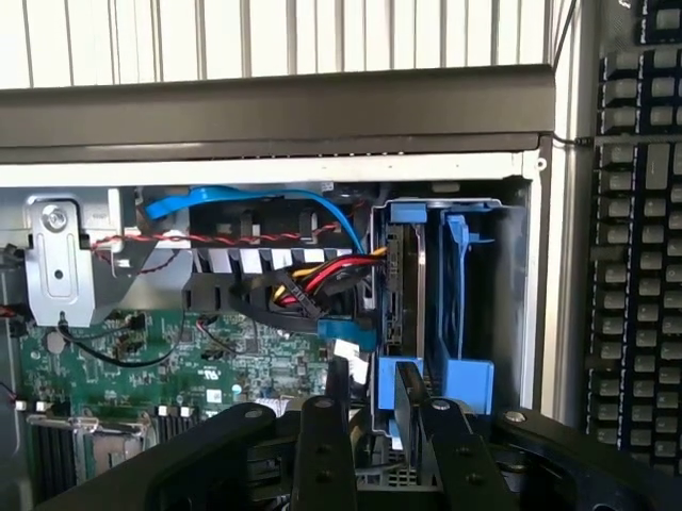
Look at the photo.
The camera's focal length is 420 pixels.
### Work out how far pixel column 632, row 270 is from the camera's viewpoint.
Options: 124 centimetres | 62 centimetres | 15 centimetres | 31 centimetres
31 centimetres

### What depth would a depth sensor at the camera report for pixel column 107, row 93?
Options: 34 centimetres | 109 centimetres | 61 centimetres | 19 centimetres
19 centimetres

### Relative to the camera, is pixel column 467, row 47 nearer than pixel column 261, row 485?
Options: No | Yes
No

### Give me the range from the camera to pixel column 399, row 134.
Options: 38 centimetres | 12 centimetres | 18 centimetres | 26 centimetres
18 centimetres

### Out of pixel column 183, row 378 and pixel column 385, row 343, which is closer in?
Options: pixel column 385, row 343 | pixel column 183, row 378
pixel column 385, row 343

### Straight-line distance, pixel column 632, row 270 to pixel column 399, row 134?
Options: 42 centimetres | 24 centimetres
24 centimetres

